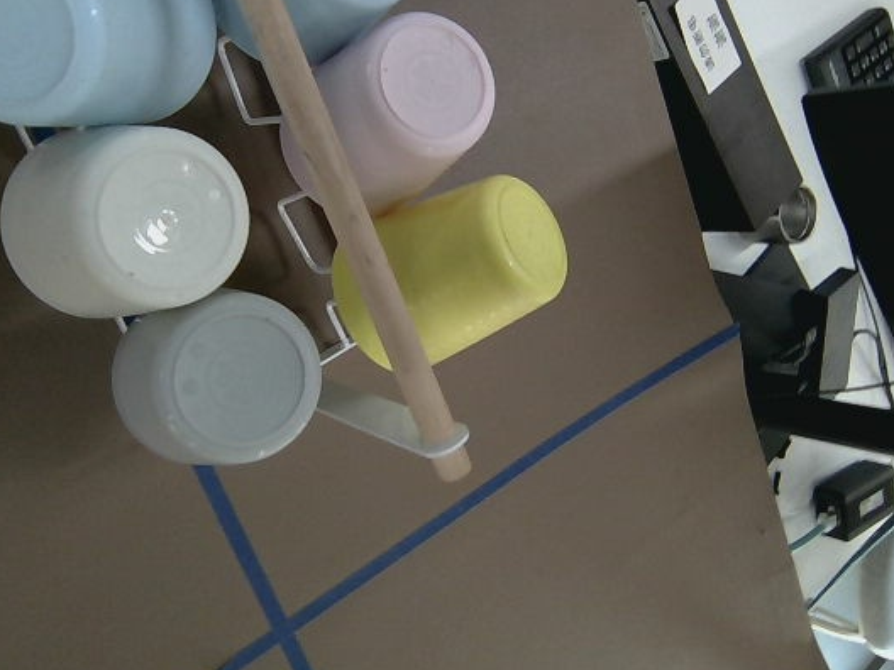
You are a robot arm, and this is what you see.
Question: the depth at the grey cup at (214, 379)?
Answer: 25.7cm

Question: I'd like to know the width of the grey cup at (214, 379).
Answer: 7.4cm

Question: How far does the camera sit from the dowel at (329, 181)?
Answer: 25.8cm

